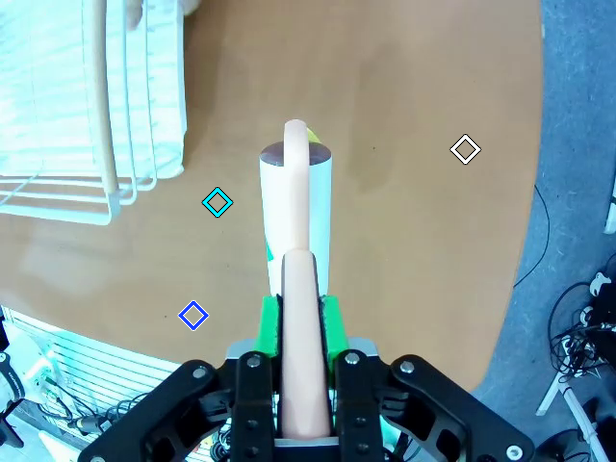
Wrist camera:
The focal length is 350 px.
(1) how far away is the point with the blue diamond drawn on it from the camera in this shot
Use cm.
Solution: 44.6 cm
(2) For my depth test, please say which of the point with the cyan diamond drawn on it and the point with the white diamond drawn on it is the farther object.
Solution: The point with the cyan diamond drawn on it
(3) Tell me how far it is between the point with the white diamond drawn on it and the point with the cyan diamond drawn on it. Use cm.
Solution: 28.1 cm
